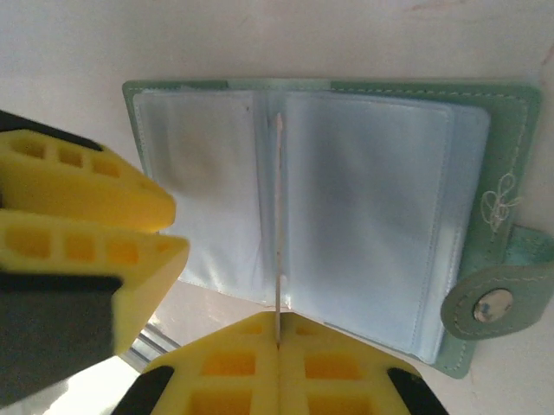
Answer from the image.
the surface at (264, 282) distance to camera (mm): 159
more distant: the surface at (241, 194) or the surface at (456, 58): surface at (241, 194)
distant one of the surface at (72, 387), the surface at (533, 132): surface at (72, 387)
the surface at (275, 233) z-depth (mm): 142
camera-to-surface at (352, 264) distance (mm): 131
